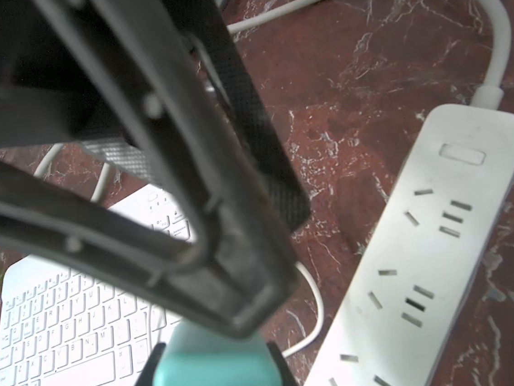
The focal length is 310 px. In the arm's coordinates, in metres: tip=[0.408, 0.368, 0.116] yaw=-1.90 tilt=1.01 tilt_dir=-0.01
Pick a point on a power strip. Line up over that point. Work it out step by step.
Power strip: at (412, 273)
Going straight down, the gripper lands at: (291, 355)
Error right in the picture ~ 0.066 m
Error up in the picture ~ 0.032 m
Picture right, in the arm's axes = (cos(yaw), sin(yaw)) = (cos(-1.90), sin(-1.90)) = (-0.323, -0.946)
Picture up, in the arm's axes = (-sin(yaw), cos(yaw)) = (0.946, -0.323)
Move = error right * picture right + error up * picture up = 0.066 * (-0.323, -0.946) + 0.032 * (0.946, -0.323) = (0.009, -0.073) m
Target = tip + move = (0.408, 0.368) + (0.009, -0.073) = (0.417, 0.295) m
Length of the move = sqrt(0.009**2 + (-0.073)**2) = 0.074 m
Lined up already (within 0.02 m)? 0.074 >= 0.02, so no
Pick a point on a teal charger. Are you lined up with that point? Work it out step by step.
Teal charger: at (208, 380)
Going straight down, the gripper lands at: (291, 355)
Error right in the picture ~ 0.016 m (measured parallel to the ground, though from here the point appears left of the landing spot)
Error up in the picture ~ -0.002 m
Picture right, in the arm's axes = (cos(yaw), sin(yaw)) = (cos(-1.90), sin(-1.90)) = (-0.323, -0.946)
Picture up, in the arm's axes = (-sin(yaw), cos(yaw)) = (0.946, -0.323)
Move = error right * picture right + error up * picture up = 0.016 * (-0.323, -0.946) + (-0.002) * (0.946, -0.323) = (-0.007, -0.014) m
Target = tip + move = (0.408, 0.368) + (-0.007, -0.014) = (0.401, 0.354) m
Length of the move = sqrt((-0.007)**2 + (-0.014)**2) = 0.016 m
Lined up (within 0.02 m)? 0.016 < 0.02, so yes
